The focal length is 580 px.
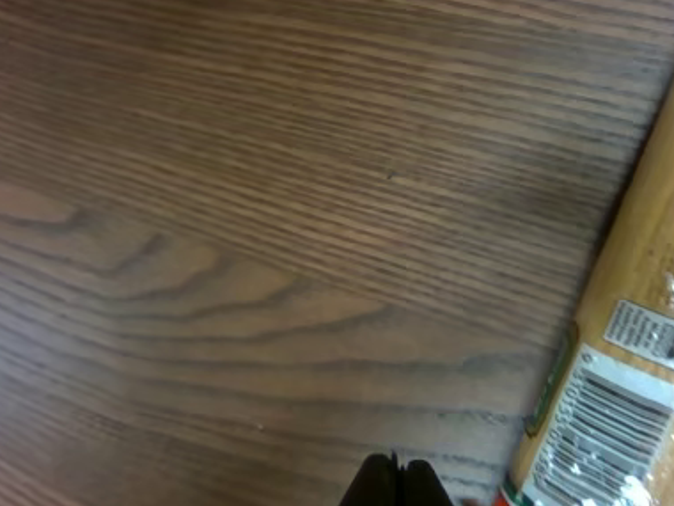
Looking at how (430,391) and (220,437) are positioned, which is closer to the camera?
(430,391)

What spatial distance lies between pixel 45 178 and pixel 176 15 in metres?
0.086

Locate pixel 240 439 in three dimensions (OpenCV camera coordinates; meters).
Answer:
(-0.034, 0.068, 0.212)

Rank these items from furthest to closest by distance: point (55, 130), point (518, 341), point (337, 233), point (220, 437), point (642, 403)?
point (55, 130)
point (220, 437)
point (337, 233)
point (518, 341)
point (642, 403)

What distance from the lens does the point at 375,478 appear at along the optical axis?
8.1 cm

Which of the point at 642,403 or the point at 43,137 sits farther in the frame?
the point at 43,137

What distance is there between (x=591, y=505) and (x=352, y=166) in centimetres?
12.1

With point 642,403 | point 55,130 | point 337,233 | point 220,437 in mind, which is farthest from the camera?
point 55,130

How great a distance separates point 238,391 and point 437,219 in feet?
0.314

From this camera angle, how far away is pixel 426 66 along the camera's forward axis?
0.581ft

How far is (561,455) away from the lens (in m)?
0.139

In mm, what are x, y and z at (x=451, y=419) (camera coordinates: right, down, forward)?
(37, 53, 178)

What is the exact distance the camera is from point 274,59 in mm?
199

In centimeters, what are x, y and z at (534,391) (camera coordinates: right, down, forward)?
(6.0, 4.2, 16.7)

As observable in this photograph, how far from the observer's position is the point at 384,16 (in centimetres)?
18.2

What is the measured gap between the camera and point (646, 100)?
0.151 metres

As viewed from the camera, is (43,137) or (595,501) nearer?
(595,501)

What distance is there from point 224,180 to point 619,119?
131 millimetres

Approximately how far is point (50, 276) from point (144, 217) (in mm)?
54

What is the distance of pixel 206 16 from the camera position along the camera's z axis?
0.209 metres

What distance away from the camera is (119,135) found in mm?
228

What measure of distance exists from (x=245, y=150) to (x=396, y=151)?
0.180 feet

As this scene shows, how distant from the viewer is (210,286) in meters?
0.214
